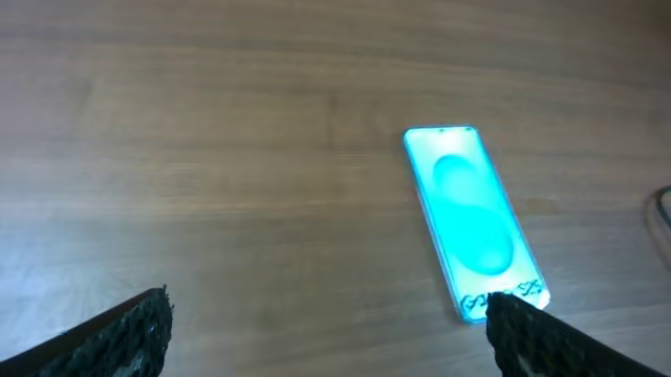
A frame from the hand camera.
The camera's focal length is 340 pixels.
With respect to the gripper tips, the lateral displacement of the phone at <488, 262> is ten centimetres right.
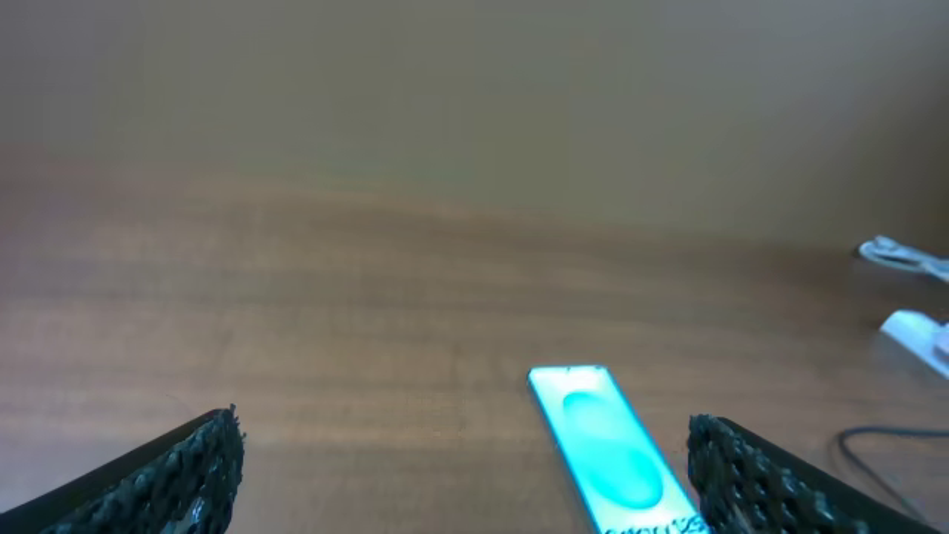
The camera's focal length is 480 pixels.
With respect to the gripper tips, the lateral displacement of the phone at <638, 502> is ten centimetres right.
